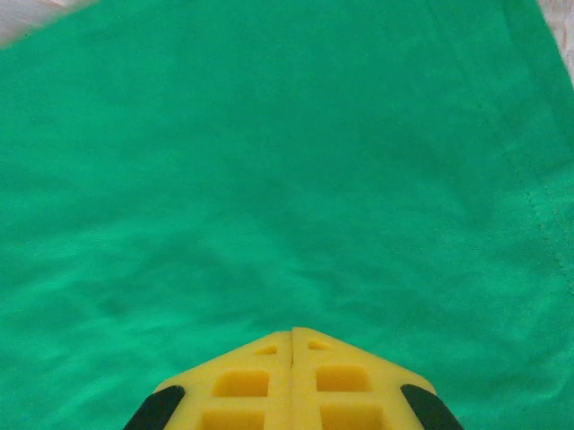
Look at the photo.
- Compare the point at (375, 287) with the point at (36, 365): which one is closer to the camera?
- The point at (375, 287)
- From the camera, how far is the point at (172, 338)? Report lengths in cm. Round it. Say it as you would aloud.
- Sixteen centimetres
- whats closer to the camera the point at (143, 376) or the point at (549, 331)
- The point at (549, 331)
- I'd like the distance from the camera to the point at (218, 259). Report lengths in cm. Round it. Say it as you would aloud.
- Fifteen centimetres
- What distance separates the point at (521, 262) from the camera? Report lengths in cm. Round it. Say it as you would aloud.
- Fourteen centimetres
